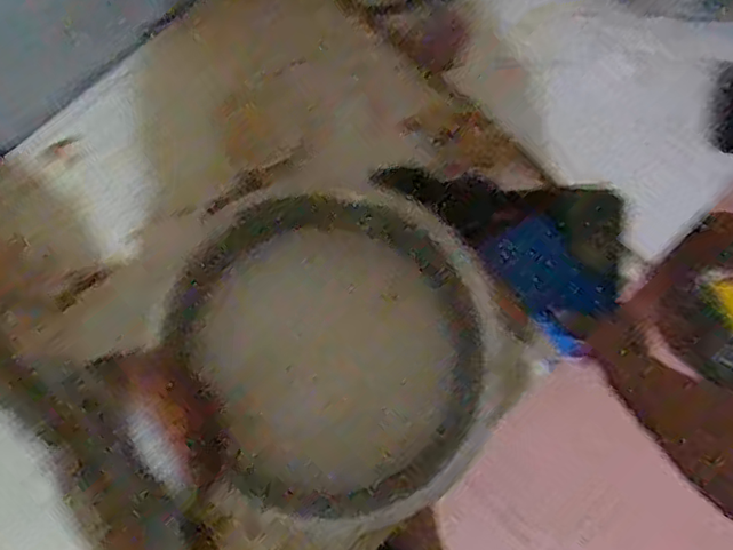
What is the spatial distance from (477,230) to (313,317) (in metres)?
0.21

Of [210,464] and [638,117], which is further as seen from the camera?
[638,117]

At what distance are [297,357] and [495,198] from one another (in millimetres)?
279

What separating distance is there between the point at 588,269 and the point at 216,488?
18.33 inches

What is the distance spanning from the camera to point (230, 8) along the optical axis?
2.302 feet

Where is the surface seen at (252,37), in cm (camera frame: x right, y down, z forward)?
(-12.6, -26.3, 72.1)

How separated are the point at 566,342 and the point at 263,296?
0.33m

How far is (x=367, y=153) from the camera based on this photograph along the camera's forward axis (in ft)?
2.55

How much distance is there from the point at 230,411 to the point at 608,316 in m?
0.42

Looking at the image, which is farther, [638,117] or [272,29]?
[638,117]

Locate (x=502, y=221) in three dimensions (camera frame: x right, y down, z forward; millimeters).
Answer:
(149, -59, 741)

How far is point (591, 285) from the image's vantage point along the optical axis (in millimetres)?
745

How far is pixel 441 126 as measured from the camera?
76.9 cm

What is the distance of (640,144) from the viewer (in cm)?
81.8

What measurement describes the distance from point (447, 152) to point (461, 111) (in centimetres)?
5.0

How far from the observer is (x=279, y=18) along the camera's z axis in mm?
710

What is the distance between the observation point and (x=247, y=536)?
673 mm

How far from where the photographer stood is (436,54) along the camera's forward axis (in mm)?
762

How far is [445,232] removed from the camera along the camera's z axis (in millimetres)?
677

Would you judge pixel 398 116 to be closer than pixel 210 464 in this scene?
No

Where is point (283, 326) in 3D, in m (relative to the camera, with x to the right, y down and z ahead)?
(-0.089, 0.055, 0.696)
